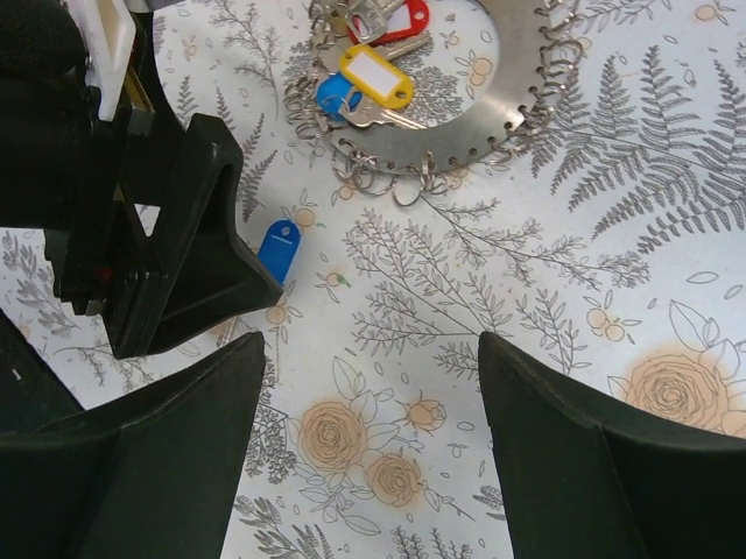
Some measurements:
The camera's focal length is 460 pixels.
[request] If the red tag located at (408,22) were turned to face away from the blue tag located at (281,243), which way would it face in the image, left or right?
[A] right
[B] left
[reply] A
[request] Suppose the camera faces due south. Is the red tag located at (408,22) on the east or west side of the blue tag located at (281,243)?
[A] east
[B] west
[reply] B
